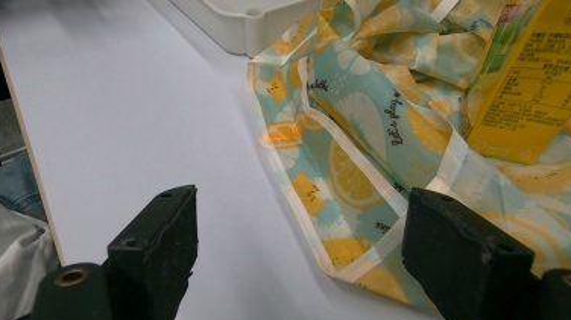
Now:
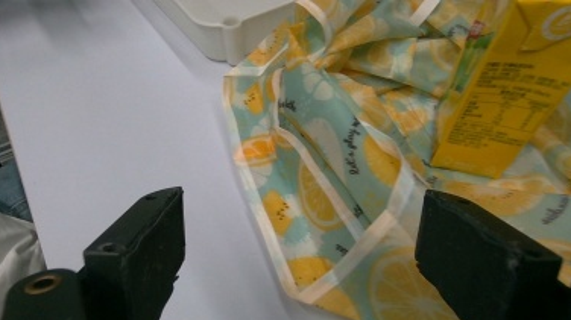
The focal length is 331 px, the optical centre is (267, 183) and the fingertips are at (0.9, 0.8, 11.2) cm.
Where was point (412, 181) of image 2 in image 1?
[465, 144]
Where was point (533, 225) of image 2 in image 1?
out of view
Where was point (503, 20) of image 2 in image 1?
out of view
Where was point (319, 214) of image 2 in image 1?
[354, 194]
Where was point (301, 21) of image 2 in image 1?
[329, 7]
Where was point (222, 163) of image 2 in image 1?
[246, 147]
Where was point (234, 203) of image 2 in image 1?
[261, 186]
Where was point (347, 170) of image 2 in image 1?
[388, 142]
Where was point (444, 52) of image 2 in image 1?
[467, 45]
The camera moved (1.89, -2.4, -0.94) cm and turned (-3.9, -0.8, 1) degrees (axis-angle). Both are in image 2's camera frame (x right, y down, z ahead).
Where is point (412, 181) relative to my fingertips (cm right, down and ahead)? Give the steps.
In image 1: (465, 144)
Lens distortion: small
Corrected for the turn = (465, 144) rotated by (3.9, 0.8, -1) degrees = (473, 117)
Shift in y = 117 - 181 = -64 px
Pixels from centre = 117 - 183 = -66 px
Depth = (focal length · move down - pixels from centre · move ahead) / shift = (331 · (-2.4) - (-66) · (-0.94)) / (-64) = (-794.4 - 62.04) / (-64) = -856.44 / (-64) = 13.4 cm
Right of the camera = (x - centre x) · depth / focal length = (412 - 267) · 13.4 / 331 = 5.9 cm
Down from the camera = (y - centre y) · depth / focal length = (181 - 183) · 13.4 / 331 = -0.1 cm
From the fingertips = (right, down, depth) - fingertips = (5.9, -0.1, 13.4) - (0.9, 0.8, 11.2) = (5.0, -0.9, 2.2) cm
Is that point where the fingertips would close? no
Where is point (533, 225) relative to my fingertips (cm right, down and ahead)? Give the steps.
In image 1: out of view, so can't triangulate
Depth by eye ≈ 15.9 cm
Right of the camera ≈ 13.0 cm
Down from the camera ≈ 2.0 cm
From the fingertips = (right, down, depth) - fingertips = (13.0, 2.0, 15.9) - (0.9, 0.8, 11.2) = (12.1, 1.2, 4.7) cm
Is that point where the fingertips would close? no
